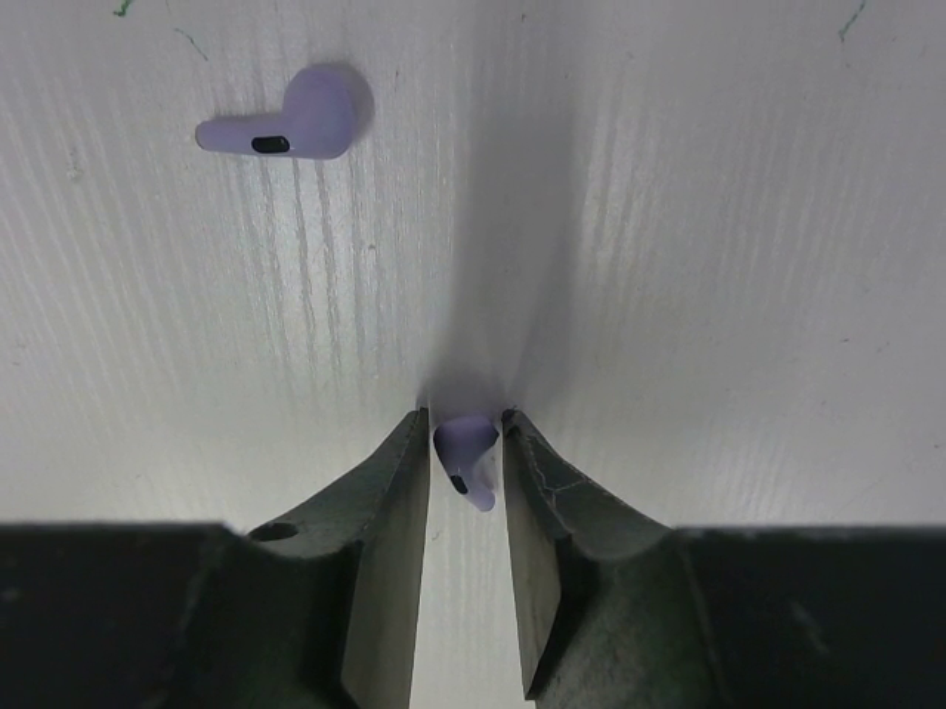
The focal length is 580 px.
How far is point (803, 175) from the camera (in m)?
0.118
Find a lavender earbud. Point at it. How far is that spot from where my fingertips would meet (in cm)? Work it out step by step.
Where the fingertips would meet: pixel (465, 421), depth ≈ 14.9 cm
Lavender earbud: pixel (464, 439), depth ≈ 14.7 cm
Forward = object depth - fingertip depth = 14.7 - 14.9 = -0.2 cm
Right of the fingertips ≈ 0.0 cm
Down from the fingertips ≈ 0.4 cm
Distance = sqrt(forward^2 + right^2 + down^2) = sqrt((-0.2)^2 + 0.0^2 + 0.4^2) = 0.4 cm
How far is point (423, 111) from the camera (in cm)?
11.5
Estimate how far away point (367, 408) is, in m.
0.151
